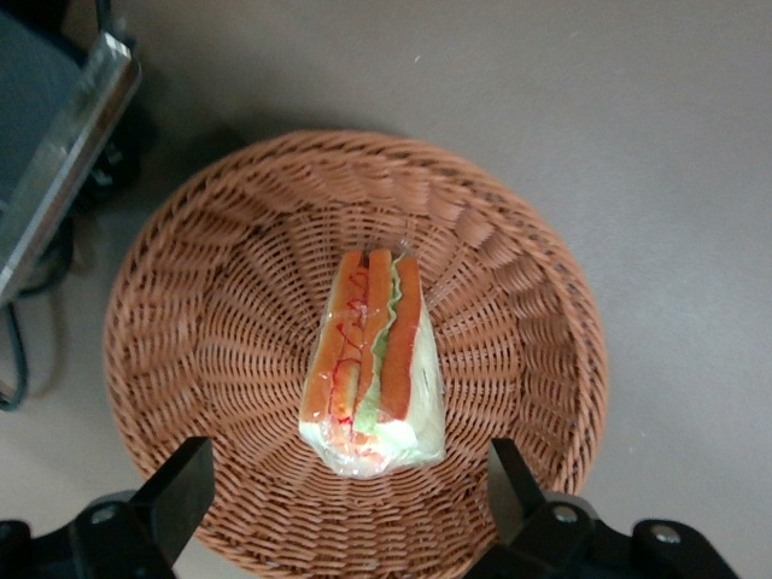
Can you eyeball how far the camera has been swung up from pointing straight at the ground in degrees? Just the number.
15
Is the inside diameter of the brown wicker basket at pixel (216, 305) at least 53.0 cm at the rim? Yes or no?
No.
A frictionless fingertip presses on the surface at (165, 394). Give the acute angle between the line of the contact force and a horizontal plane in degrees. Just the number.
30
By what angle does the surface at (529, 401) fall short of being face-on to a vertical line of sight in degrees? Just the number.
60
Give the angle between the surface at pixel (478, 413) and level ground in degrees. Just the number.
6
